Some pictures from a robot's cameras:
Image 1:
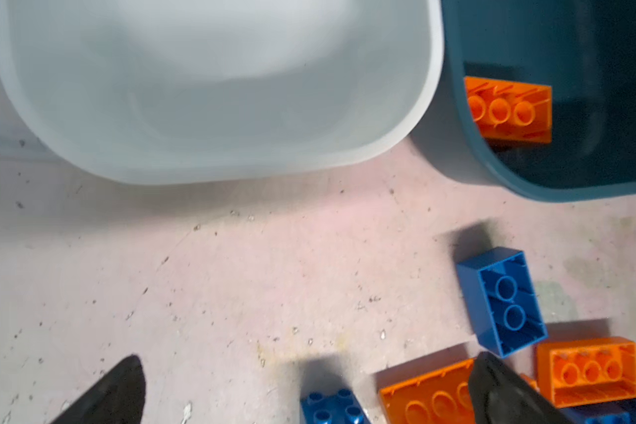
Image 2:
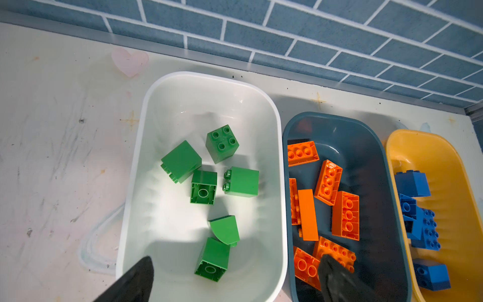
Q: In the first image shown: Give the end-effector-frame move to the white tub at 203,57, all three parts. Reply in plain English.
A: 5.4 centimetres to the left, 5.9 centimetres up and 13.2 centimetres forward in the gripper frame.
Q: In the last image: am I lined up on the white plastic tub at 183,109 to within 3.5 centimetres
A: No
